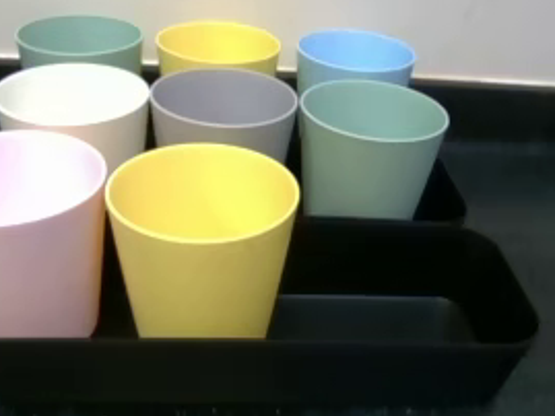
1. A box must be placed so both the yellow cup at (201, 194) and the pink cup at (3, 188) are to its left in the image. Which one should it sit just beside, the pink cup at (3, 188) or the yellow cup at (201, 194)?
the yellow cup
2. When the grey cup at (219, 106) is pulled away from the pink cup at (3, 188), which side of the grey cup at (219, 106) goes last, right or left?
left
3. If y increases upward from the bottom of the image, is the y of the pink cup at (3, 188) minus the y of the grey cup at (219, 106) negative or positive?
negative
